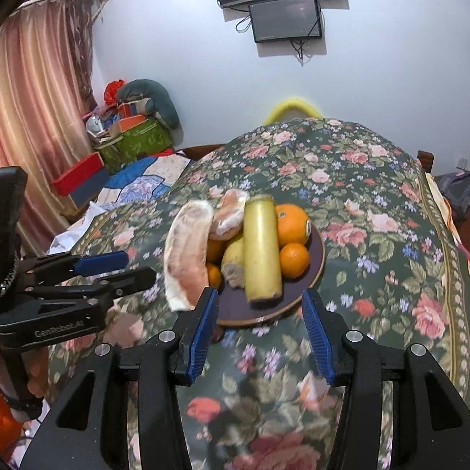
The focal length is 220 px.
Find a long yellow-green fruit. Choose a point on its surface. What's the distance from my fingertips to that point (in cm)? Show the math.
Where the fingertips would meet: pixel (260, 301), depth ≈ 12.9 cm
Long yellow-green fruit: pixel (264, 284), depth ≈ 20.2 cm
Ahead = object depth - fingertip depth = 20.2 - 12.9 = 7.3 cm
Right of the fingertips ≈ 0.4 cm
Down from the fingertips ≈ 0.4 cm
Total distance = √(ahead² + right² + down²) = √(7.3² + 0.4² + 0.4²) = 7.3 cm
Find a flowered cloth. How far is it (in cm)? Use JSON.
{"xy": [260, 407], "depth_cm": 14.8}
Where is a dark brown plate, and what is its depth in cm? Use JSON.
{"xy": [235, 312], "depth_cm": 21.9}
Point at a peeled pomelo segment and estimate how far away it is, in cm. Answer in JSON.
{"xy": [185, 245], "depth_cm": 21.9}
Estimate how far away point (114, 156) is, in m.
1.343
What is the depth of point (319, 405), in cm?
14.2
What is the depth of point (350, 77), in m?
0.984
